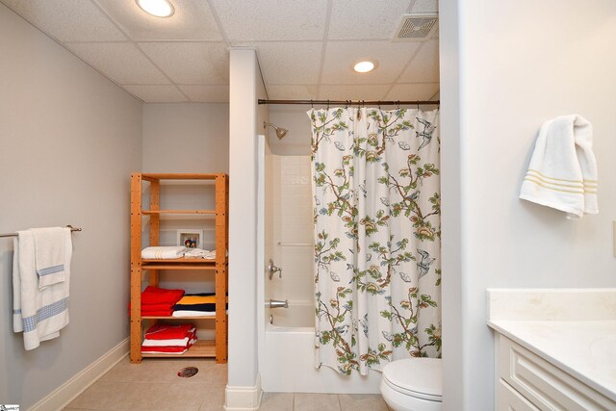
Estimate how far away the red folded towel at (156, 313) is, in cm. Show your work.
Edges: (140, 314), (172, 313)
Actual span ≈ 26.1 cm
Span in pixels = √((172 − 140)² + (314 − 313)²) = 32 px
Focal length ≈ 280 px
Depth = focal length × actual span / span in pixels = 280 × 26.1 / 32 = 228.4 cm
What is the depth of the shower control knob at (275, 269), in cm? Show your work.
Edges: (271, 258), (271, 280)
Actual span ≈ 16.6 cm
Span in pixels = 280 − 258 = 22 px
Depth = focal length × actual span / span in pixels = 280 × 16.6 / 22 = 211.3 cm
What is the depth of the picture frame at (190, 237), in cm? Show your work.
Edges: (176, 238), (203, 238)
Actual span ≈ 24.8 cm
Span in pixels = 203 − 176 = 27 px
Depth = focal length × actual span / span in pixels = 280 × 24.8 / 27 = 257.2 cm
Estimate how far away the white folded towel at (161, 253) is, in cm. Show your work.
Edges: (141, 252), (185, 252)
Actual span ≈ 36.1 cm
Span in pixels = 185 − 141 = 44 px
Depth = focal length × actual span / span in pixels = 280 × 36.1 / 44 = 229.7 cm
